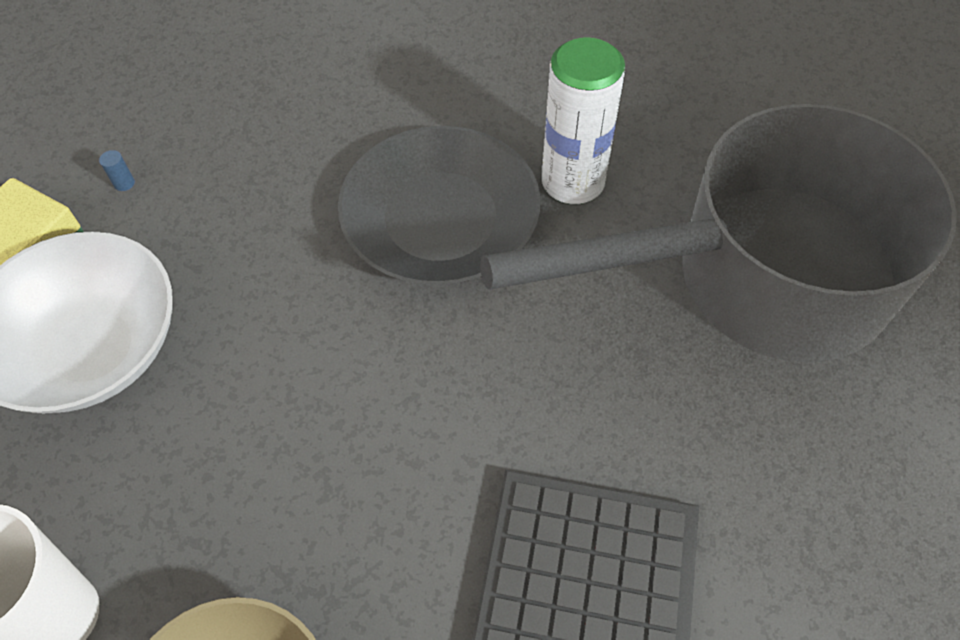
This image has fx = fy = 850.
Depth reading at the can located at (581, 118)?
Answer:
61.8 centimetres
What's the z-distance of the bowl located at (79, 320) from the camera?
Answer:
64.9 centimetres
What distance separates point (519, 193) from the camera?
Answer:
69.4 centimetres
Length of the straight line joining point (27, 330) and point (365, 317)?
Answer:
25.2 centimetres
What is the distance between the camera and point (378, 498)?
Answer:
57.7 centimetres
